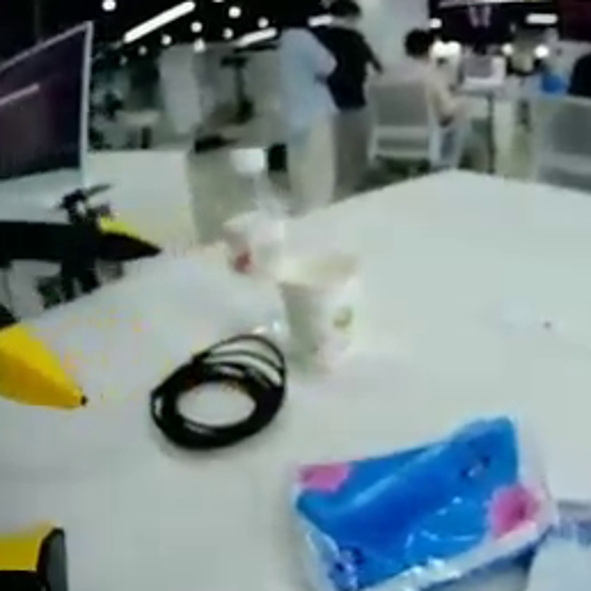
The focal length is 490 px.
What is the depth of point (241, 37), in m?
4.49
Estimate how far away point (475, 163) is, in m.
3.28
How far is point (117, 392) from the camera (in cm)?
40.1
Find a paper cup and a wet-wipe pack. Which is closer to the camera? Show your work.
Paper cup: at (317, 285), depth ≈ 37.4 cm
Wet-wipe pack: at (399, 525), depth ≈ 24.2 cm
Depths: 24.2 < 37.4
Closer: wet-wipe pack
